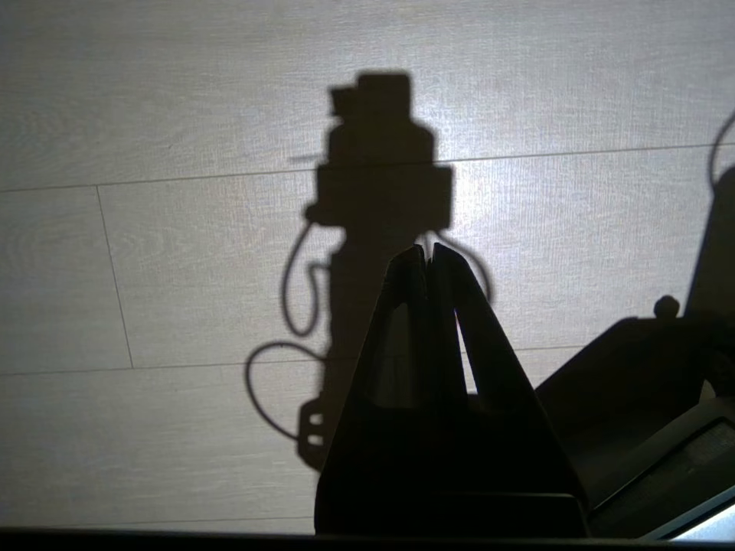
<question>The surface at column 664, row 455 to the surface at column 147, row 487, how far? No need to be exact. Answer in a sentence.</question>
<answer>I get 542 millimeters.</answer>
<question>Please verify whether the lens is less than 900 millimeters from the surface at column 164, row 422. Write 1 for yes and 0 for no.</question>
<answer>1</answer>
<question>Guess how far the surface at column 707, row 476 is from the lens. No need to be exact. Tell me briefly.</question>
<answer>About 296 millimeters from the camera.</answer>
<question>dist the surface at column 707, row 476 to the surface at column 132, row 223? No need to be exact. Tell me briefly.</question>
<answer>About 525 millimeters.</answer>
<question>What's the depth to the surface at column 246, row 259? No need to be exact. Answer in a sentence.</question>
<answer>The surface at column 246, row 259 sits about 511 millimeters away.</answer>
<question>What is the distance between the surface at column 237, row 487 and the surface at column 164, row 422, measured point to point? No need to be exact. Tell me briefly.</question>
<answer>About 112 millimeters apart.</answer>
